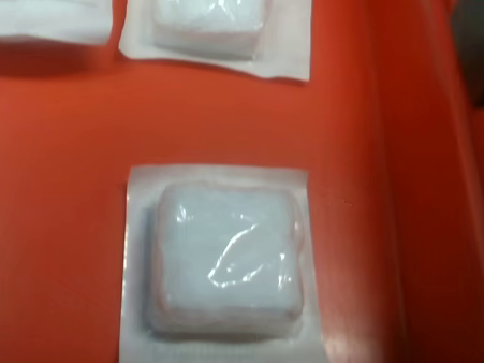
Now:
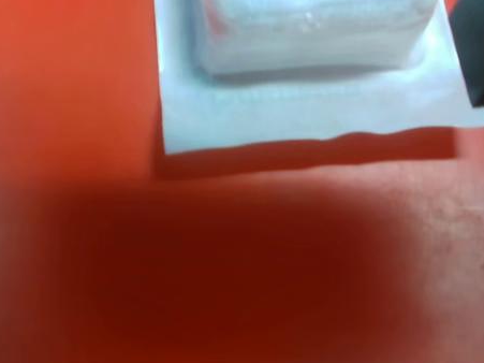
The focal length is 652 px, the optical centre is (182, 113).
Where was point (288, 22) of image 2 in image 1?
[205, 315]
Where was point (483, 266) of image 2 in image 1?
out of view
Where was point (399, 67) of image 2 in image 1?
[283, 336]
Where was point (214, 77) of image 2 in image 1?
[157, 333]
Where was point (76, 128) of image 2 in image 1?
[60, 362]
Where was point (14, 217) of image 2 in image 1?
out of view
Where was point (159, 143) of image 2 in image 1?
out of view
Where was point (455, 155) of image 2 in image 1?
out of view
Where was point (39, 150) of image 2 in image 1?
out of view
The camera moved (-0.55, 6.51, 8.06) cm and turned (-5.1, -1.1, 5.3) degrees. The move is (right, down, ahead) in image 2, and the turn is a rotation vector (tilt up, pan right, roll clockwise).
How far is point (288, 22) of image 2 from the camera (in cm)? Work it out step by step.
Same point in image 1: (205, 315)
Lens distortion: small
Corrected for the turn = (205, 315) rotated by (5.1, 1.1, -5.3) degrees = (232, 250)
Disparity in y = 250 - 22 = 228 px
Pixels from centre = 250 - 113 = 137 px
Depth = (focal length * move down - pixels from centre * move ahead) / disparity = (652 * 6.51 - 137 * 8.06) / 228 = (4244.52 - 1104.22) / 228 = 3140.3 / 228 = 13.8 cm
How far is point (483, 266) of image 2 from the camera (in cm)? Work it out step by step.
Same point in image 1: out of view, so can't triangulate
Estimated depth ~ 14.2 cm
